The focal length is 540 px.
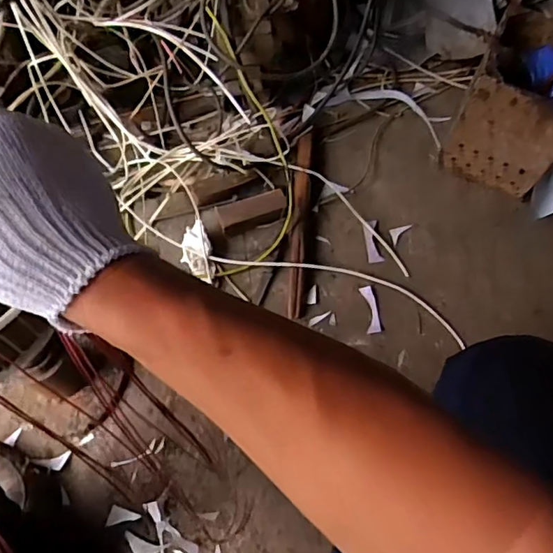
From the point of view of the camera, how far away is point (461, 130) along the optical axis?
40.12 inches

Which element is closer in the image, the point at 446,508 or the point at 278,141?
the point at 446,508

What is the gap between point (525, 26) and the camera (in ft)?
3.230

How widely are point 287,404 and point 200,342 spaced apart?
4.9cm

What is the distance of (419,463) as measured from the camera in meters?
0.244

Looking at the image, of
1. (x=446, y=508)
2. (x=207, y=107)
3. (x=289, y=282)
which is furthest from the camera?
(x=207, y=107)

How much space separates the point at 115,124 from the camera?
1.036 meters

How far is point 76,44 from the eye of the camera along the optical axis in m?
1.018

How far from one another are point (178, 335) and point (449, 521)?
14.7 cm

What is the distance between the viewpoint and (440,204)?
108.4 centimetres

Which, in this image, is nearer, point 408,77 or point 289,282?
point 289,282

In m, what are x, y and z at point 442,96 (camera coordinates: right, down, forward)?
(0.369, -0.401, 1.224)

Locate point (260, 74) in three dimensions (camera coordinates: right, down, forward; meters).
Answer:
(-0.031, -0.385, 1.047)

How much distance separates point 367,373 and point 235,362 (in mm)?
65

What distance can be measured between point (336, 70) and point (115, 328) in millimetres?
1037

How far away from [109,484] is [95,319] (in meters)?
0.688

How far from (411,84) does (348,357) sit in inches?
41.89

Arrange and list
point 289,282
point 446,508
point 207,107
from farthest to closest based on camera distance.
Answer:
point 207,107 > point 289,282 > point 446,508

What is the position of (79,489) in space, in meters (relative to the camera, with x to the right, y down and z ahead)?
(-0.305, 0.330, 0.830)

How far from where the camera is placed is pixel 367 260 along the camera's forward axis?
39.82 inches

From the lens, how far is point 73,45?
3.392ft

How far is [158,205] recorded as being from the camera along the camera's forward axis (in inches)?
40.54

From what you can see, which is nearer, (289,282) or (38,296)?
(38,296)
